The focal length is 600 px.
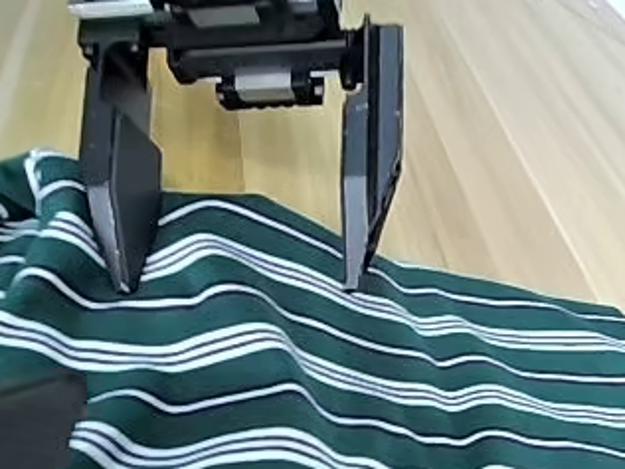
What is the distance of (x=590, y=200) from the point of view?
44.5 cm

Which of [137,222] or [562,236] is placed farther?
[562,236]

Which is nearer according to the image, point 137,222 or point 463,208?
point 137,222

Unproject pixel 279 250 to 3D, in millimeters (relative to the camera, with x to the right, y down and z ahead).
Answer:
(-13, 7, 242)

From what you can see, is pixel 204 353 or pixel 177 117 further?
pixel 177 117

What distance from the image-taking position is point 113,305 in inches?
7.66

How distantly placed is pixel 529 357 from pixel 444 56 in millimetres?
315

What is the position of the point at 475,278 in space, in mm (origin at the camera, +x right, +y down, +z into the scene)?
(82, 22, 302)

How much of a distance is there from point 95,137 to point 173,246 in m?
0.043

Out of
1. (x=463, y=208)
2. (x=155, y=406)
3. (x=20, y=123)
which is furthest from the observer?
(x=463, y=208)

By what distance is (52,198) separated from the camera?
210 mm

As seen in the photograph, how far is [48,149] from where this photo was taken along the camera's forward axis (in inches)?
9.72

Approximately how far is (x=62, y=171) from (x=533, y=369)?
21.0 centimetres

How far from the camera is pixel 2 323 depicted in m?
0.169

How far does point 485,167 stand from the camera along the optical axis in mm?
412

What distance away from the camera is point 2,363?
0.534 feet

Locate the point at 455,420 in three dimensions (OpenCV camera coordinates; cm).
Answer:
(5.5, 7.1, 22.1)

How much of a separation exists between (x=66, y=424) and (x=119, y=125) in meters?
0.144

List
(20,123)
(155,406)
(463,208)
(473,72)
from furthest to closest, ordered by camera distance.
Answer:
(473,72)
(463,208)
(20,123)
(155,406)

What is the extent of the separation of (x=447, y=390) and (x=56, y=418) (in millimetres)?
176

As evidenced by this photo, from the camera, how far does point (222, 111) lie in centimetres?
31.6

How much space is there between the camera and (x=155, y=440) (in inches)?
6.53

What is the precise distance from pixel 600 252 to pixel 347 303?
0.752 ft
